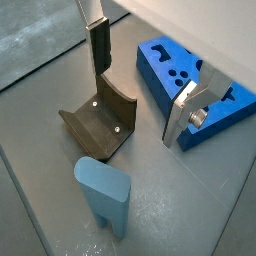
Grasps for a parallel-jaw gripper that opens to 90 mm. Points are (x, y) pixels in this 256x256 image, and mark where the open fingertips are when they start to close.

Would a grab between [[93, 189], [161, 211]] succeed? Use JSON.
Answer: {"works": false, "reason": "finger_hits_object"}

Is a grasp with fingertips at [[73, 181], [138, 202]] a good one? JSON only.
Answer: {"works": true}

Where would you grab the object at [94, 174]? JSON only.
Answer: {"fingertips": [[75, 183], [135, 201]]}

